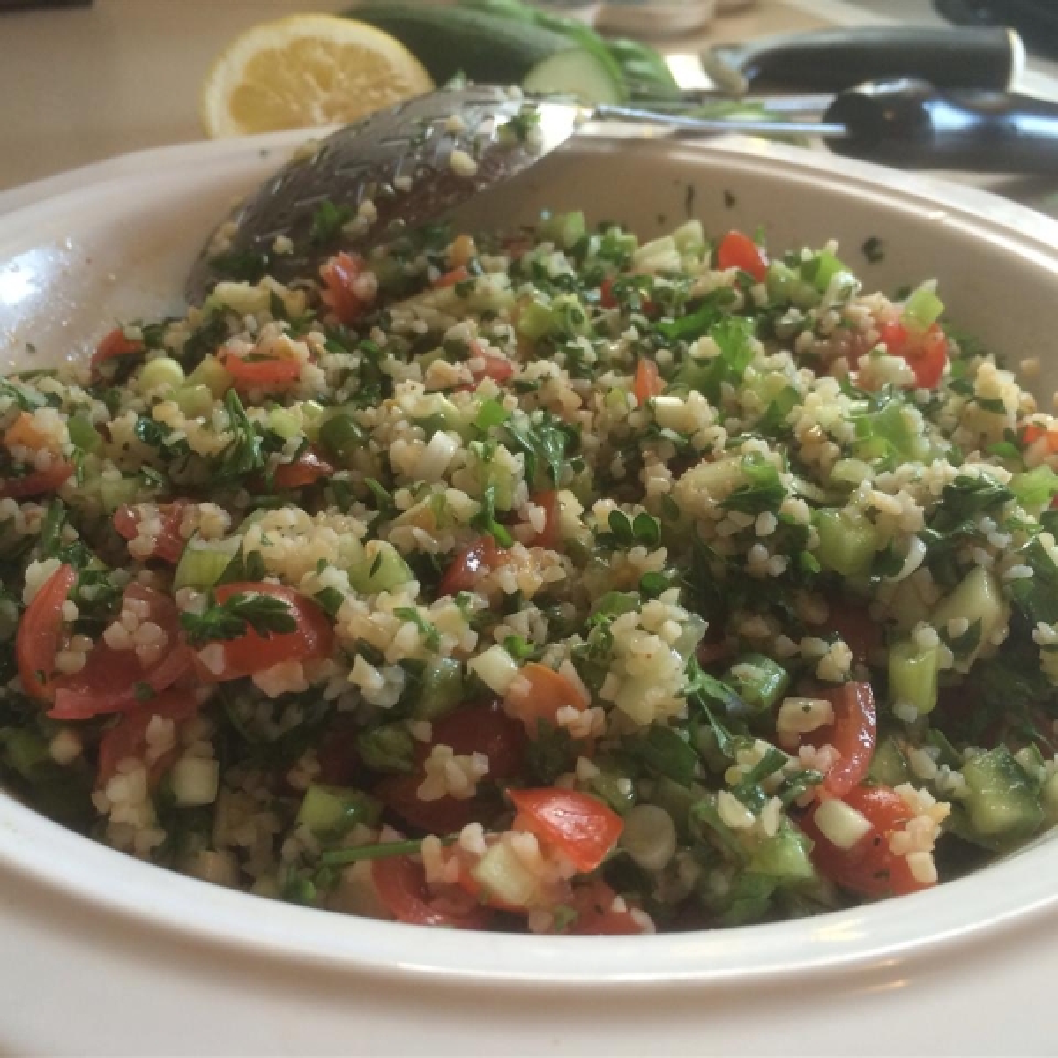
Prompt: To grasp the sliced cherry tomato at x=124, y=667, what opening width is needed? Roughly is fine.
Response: I'd estimate 13 millimeters.

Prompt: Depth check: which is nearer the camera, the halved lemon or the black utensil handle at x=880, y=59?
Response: The halved lemon, it seems.

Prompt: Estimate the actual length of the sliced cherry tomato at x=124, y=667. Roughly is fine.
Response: Approximately 28 millimeters.

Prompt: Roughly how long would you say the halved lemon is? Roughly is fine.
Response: 58 millimeters, roughly.

